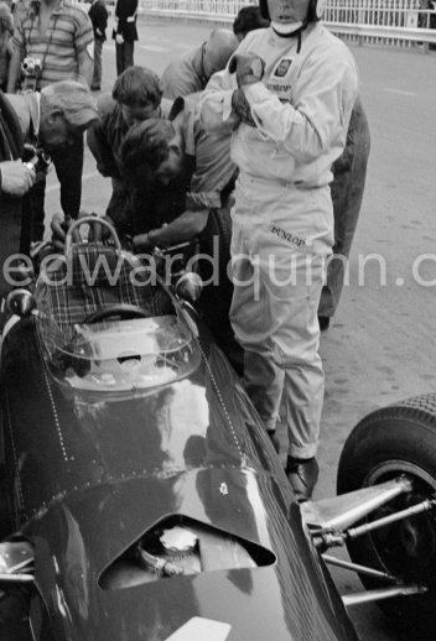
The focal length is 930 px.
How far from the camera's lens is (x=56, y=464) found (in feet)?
7.95

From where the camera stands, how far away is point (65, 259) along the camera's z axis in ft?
10.9

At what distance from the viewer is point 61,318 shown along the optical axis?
10.2ft

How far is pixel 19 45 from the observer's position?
7.87 metres

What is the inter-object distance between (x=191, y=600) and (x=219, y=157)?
280 centimetres

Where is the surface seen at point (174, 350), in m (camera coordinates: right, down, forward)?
(-0.13, 0.09, 2.73)

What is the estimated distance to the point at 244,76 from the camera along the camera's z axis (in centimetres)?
324

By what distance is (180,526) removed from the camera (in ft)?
7.08

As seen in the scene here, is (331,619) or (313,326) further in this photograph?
(313,326)

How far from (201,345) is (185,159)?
1.54m

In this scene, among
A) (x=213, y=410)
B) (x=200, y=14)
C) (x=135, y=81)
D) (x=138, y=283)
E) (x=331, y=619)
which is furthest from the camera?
(x=200, y=14)

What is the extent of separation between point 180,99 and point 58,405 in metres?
2.21

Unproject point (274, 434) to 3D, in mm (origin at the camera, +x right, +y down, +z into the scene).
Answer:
(250, 507, 4145)

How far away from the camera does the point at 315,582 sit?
7.00ft

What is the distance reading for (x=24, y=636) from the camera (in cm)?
280

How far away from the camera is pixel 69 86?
370 cm

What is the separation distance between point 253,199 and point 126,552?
176cm

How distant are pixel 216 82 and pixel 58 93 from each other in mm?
660

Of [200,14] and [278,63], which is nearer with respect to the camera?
[278,63]

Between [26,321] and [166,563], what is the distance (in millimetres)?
1377

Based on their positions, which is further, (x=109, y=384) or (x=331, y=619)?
(x=109, y=384)

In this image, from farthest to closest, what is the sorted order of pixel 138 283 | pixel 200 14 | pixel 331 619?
pixel 200 14 > pixel 138 283 > pixel 331 619

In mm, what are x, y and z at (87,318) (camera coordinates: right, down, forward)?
(-403, -6, 2890)
